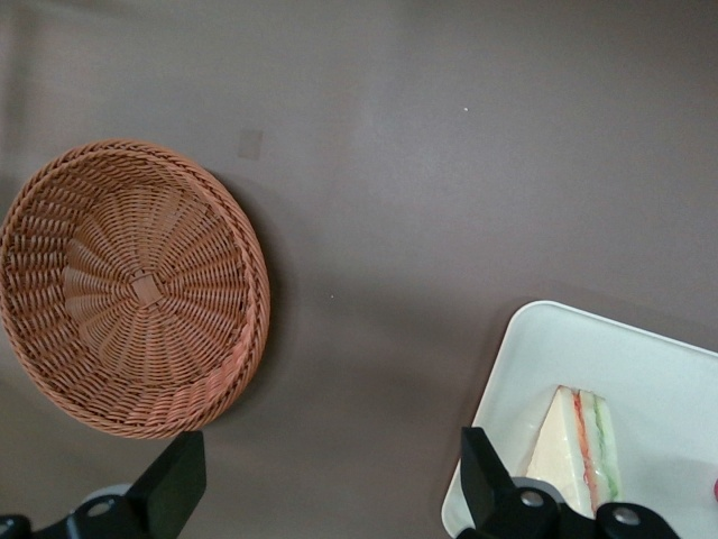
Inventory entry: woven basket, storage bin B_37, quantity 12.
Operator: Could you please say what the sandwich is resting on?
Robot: The sandwich is on the white tray.
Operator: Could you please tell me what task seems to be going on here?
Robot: A gripper seems to be moving food between a tray and a basket.
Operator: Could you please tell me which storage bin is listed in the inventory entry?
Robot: The storage bin listed is B_37.
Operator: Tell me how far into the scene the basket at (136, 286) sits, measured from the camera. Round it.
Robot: Close to 46 cm.
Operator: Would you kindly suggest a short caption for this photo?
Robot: Wicker basket and sandwich on tray
